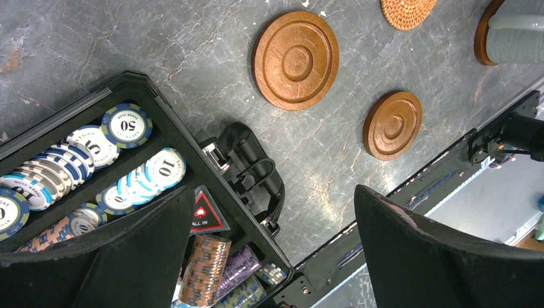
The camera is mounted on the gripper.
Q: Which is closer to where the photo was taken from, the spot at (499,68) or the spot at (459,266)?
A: spot at (459,266)
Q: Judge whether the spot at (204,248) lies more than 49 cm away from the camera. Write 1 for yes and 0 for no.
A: 0
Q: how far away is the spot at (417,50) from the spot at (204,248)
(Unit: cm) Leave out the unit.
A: 39.0
